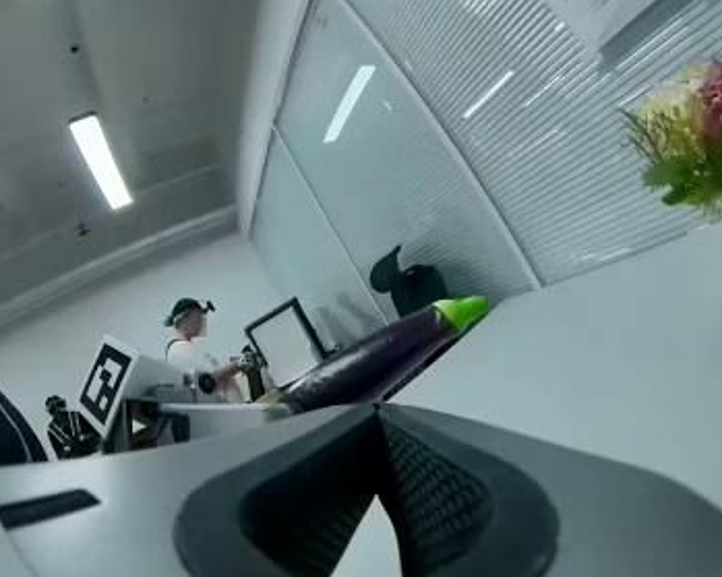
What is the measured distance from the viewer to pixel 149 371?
0.22m

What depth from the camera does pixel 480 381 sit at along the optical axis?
27.21 inches

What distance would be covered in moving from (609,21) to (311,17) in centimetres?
146.4

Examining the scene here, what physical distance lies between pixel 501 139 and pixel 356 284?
1.53m

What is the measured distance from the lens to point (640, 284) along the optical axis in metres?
0.55

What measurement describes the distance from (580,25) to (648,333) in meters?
0.76

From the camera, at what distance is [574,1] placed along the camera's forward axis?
48.8 centimetres

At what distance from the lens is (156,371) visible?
0.738 feet

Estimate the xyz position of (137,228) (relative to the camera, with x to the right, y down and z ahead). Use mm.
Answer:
(-3120, -771, 3841)

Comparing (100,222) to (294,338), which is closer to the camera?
(294,338)

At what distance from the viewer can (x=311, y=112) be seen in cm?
173.7

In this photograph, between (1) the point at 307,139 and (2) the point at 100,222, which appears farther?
(2) the point at 100,222

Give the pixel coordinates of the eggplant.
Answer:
[367,348]

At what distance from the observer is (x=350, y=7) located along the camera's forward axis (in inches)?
42.14

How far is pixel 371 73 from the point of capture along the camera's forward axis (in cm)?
120.2

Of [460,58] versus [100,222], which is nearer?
[460,58]

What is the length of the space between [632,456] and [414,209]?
4.213ft

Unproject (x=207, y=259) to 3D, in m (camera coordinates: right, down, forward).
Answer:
(-2.197, -0.386, 4.271)
